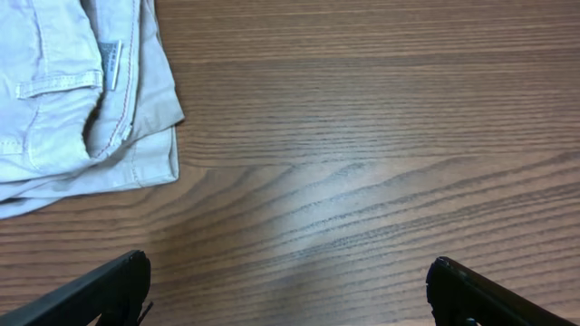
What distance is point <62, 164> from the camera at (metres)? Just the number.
0.178

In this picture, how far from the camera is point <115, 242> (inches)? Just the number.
8.4

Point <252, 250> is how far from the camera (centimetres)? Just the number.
21.7

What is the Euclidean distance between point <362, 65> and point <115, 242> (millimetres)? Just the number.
239

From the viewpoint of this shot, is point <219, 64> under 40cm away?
yep

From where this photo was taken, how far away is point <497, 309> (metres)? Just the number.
0.065

